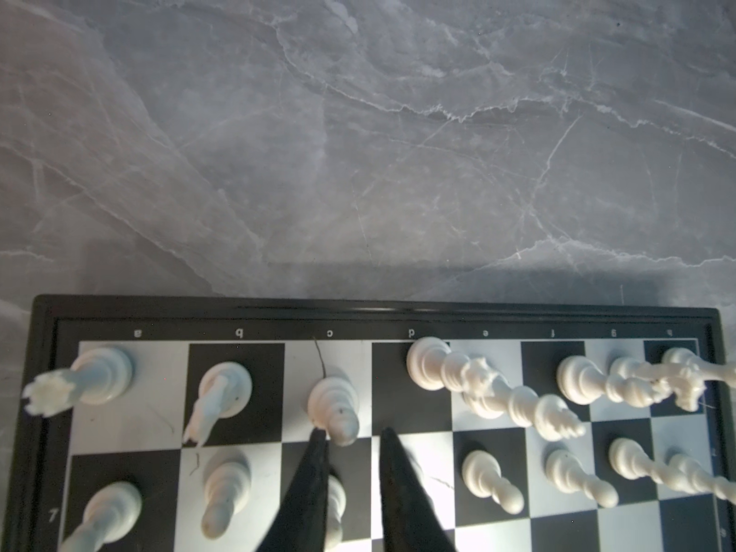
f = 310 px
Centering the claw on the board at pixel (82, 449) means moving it 9 cm to the left and 1 cm down.
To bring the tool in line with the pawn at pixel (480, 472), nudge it right.
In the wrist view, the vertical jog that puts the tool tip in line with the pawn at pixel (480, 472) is 4 cm down.
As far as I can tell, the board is 11 cm from the camera.
